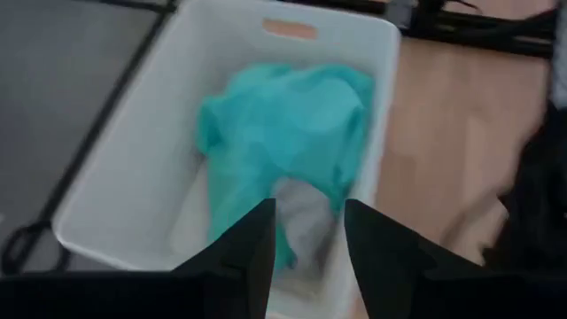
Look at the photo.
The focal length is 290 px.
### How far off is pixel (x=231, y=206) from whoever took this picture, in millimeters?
413 millimeters

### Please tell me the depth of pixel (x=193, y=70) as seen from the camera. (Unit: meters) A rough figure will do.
0.43 meters

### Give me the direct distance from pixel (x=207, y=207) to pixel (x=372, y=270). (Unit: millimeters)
435 millimeters

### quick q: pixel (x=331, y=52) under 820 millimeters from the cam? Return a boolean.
True

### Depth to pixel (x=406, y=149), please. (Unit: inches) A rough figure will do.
21 inches

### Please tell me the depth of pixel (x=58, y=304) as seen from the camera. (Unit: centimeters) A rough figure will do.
4 centimeters

